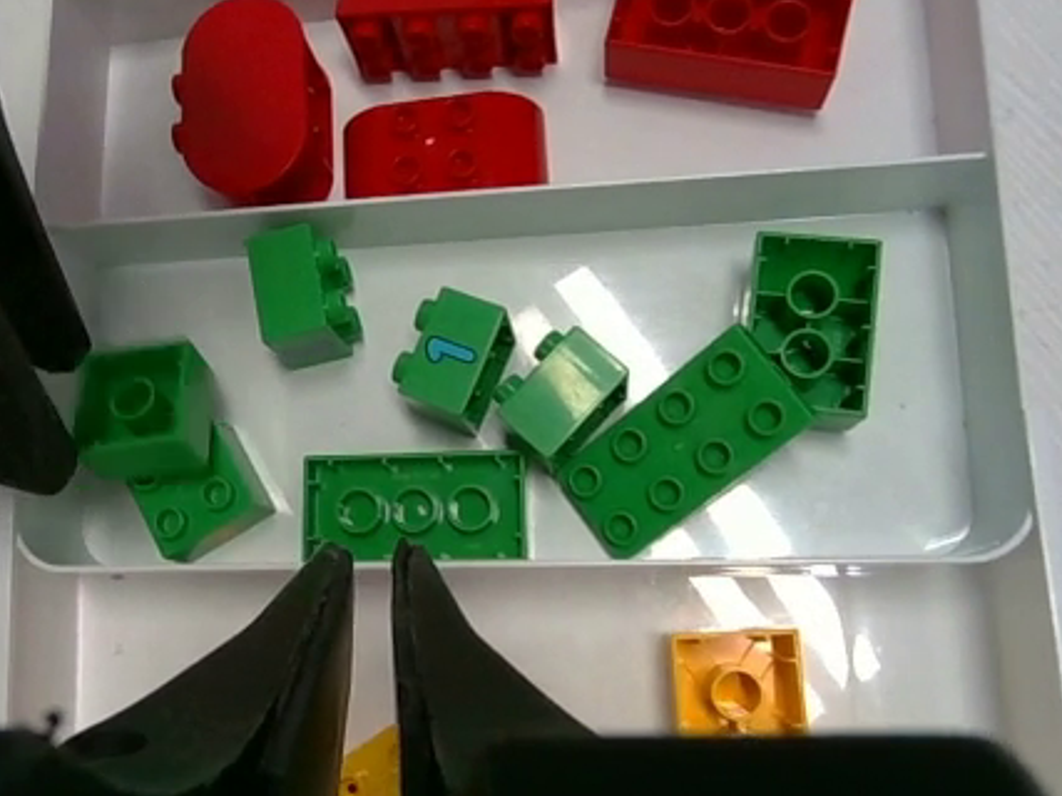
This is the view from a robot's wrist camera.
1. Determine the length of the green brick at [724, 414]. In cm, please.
~6.3 centimetres
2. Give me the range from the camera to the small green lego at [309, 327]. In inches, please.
~10.6 inches
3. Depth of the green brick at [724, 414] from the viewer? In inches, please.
~9.7 inches
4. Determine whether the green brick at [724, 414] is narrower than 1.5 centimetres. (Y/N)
N
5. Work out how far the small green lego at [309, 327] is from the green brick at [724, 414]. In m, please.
~0.113 metres
